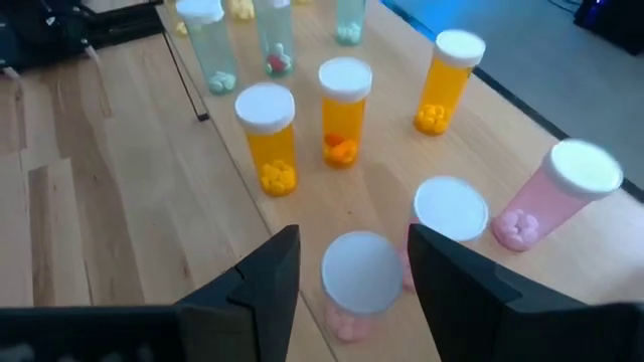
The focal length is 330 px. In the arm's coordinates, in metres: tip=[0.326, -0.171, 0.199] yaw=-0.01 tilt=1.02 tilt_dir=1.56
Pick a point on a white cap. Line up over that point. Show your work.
White cap: pixel (265, 104)
Spot straight below the gripper: (339, 354)
Gap right in the picture ≈ -0.040 m
Gap up in the picture ≈ 0.064 m
Picture right, in the arm's axes = (cos(yaw), sin(yaw)) = (cos(-0.01), sin(-0.01)) = (1.000, -0.010)
Picture up, in the arm's axes = (-sin(yaw), cos(yaw)) = (0.010, 1.000)
Move = gap right · picture right + gap up · picture up = -0.040 · (1.000, -0.010) + 0.064 · (0.010, 1.000) = (-0.039, 0.064) m
New position = tip + move = (0.326, -0.171) + (-0.039, 0.064) = (0.287, -0.107) m
Distance to move = √((-0.039)² + 0.064²) = 0.075 m
Lined up before the move (within 0.02 m)? 0.075 ≥ 0.02, so no
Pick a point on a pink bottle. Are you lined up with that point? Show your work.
Pink bottle: pixel (578, 176)
Spot straight below the gripper: (339, 354)
Gap right in the picture ≈ 0.097 m
Gap up in the picture ≈ 0.035 m
Picture right, in the arm's axes = (cos(yaw), sin(yaw)) = (cos(-0.01), sin(-0.01)) = (1.000, -0.010)
Picture up, in the arm's axes = (-sin(yaw), cos(yaw)) = (0.010, 1.000)
Move = gap right · picture right + gap up · picture up = 0.097 · (1.000, -0.010) + 0.035 · (0.010, 1.000) = (0.097, 0.034) m
New position = tip + move = (0.326, -0.171) + (0.097, 0.034) = (0.423, -0.137) m
Distance to move = √(0.097² + 0.034²) = 0.103 m
Lined up (within 0.02 m)? 0.103 ≥ 0.02, so no
